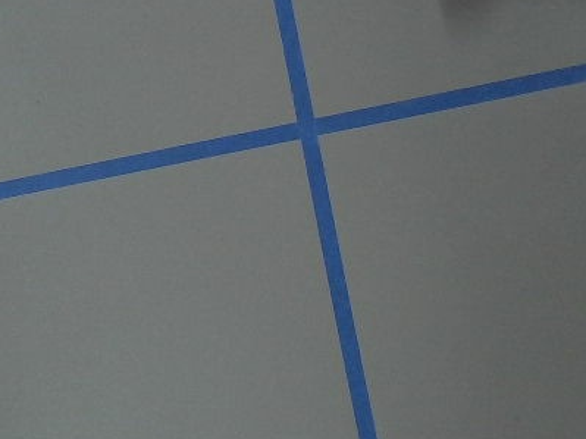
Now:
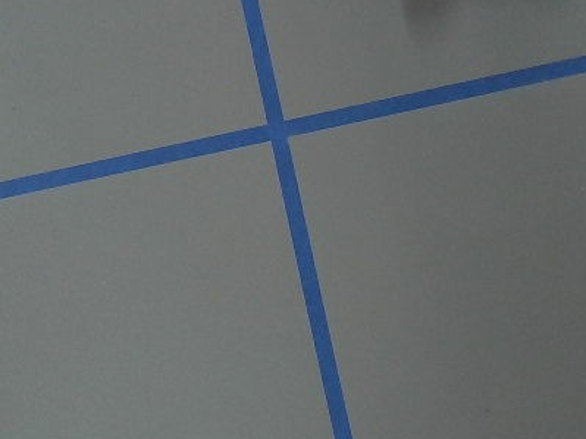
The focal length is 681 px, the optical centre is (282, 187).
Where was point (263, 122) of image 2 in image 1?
[292, 120]
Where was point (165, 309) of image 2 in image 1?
[189, 308]
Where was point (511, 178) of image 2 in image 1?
[548, 182]
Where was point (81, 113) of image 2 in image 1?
[106, 108]
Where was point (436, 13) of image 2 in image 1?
[474, 10]
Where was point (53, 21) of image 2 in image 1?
[79, 12]
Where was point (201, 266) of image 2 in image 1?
[227, 266]
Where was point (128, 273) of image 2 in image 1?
[152, 272]
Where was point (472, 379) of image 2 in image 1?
[502, 387]
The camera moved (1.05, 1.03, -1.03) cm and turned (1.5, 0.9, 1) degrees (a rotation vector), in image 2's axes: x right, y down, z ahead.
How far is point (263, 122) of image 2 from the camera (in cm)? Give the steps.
Match in image 1: (292, 120)
Lens distortion: small
Without the rotation = (292, 120) rotated by (-1.5, -0.9, -1) degrees = (280, 138)
Parallax in x = 280 - 263 = 17 px
Pixels from centre = 280 - 282 = -2 px
Depth = (focal length * move right - pixels from centre * move ahead) / parallax = (681 * 1.05 - (-2) * (-1.03)) / 17 = (715.05 - 2.06) / 17 = 712.99 / 17 = 41.9 cm
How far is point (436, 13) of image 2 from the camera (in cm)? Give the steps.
Match in image 1: (474, 10)
Lens distortion: small
Without the rotation = (474, 10) rotated by (-1.5, -0.9, -1) degrees = (458, 26)
Parallax in x = 458 - 436 = 22 px
Pixels from centre = 458 - 282 = 176 px
Depth = (focal length * move right - pixels from centre * move ahead) / parallax = (681 * 1.05 - 176 * (-1.03)) / 22 = (715.05 - (-181.28)) / 22 = 896.33 / 22 = 40.7 cm
